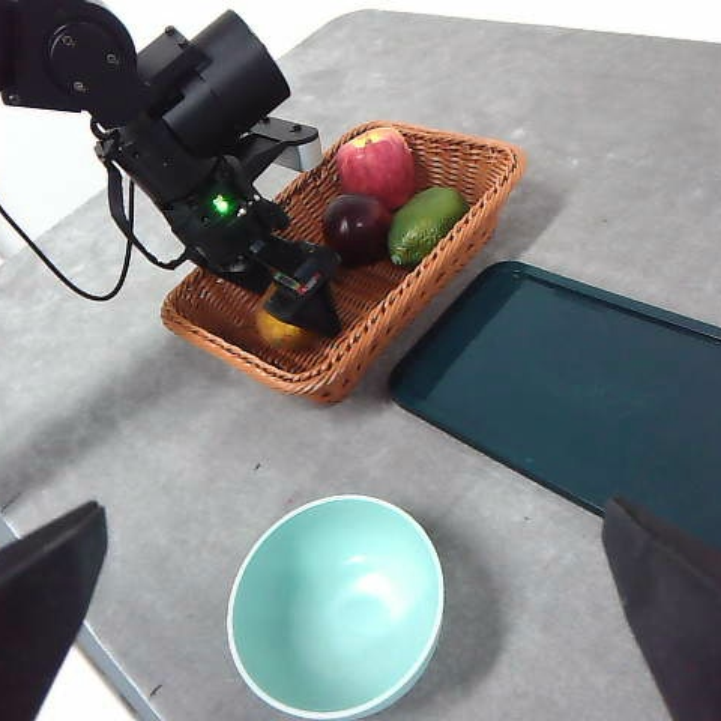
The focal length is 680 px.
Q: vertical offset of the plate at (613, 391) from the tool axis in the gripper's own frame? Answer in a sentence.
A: The up/down offset of the plate at (613, 391) from the tool axis, in the gripper's frame, is 11.5 cm down.
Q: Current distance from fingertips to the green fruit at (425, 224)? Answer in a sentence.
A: The fingertips are 44.4 cm from the green fruit at (425, 224).
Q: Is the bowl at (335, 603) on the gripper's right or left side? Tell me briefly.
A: Left.
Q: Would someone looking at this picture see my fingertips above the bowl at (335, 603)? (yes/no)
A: Yes.
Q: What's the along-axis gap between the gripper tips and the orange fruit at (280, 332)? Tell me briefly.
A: Around 40.6 cm to go.
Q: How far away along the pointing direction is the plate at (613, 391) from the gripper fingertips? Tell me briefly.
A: 31.5 cm more.
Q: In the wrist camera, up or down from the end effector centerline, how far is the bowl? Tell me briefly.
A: Estimate: 21.6 cm down.
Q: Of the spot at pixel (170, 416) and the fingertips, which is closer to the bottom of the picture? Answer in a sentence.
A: The fingertips are nearer the bottom of the picture than the spot at pixel (170, 416).
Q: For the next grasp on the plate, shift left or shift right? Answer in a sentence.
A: That's right.
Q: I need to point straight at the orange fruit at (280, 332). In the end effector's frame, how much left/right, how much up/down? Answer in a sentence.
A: To line the gripper up with the orange fruit at (280, 332) in its own frame, it should move 6.0 cm to the left and 10.4 cm down.
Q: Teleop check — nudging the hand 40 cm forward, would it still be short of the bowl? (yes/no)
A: No.
